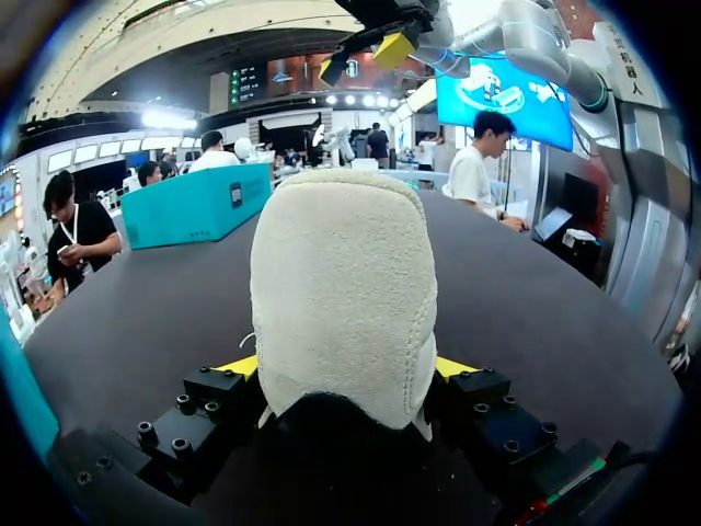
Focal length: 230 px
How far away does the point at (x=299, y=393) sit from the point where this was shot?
About 2.4 inches.
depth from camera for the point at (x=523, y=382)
About 4.5 inches.
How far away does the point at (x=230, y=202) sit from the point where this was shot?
About 16.8 inches.
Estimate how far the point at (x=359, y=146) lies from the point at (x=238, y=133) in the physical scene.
About 172.7 inches.
